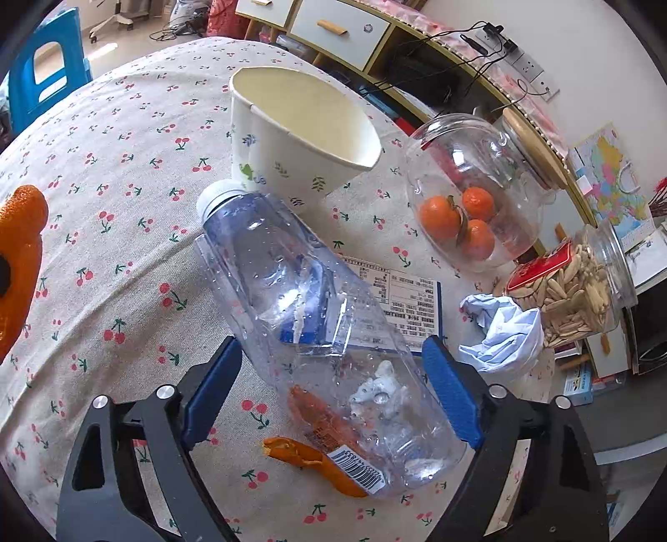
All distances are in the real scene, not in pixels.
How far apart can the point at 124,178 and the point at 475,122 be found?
0.904 ft

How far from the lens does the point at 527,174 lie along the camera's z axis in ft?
0.523

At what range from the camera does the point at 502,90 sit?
43.9cm

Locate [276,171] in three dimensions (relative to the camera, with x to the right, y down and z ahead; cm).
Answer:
(-3.1, -5.5, 12.9)

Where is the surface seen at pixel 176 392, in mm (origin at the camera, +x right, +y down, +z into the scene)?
(-50, 38, 64)

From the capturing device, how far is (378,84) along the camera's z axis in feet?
2.097

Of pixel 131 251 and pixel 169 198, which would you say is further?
pixel 169 198

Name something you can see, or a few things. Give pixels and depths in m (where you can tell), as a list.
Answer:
- printed paper slip (411, 300): 0.173 m
- squashed paper cup (292, 142): 0.110 m
- clear plastic bottle (317, 329)
- crumpled pale-blue tissue (500, 329)

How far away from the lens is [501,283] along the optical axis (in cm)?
24.5

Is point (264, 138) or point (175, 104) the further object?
point (175, 104)

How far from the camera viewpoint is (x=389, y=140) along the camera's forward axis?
0.877 ft

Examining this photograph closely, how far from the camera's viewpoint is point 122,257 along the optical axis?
0.124 meters

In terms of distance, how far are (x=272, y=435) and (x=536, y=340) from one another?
0.592ft

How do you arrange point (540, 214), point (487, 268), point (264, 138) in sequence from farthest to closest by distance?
point (487, 268)
point (540, 214)
point (264, 138)

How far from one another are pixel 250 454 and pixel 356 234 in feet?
0.564

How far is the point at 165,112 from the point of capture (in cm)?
17.6

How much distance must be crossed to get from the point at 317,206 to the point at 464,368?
0.156 meters

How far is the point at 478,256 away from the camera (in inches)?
8.97
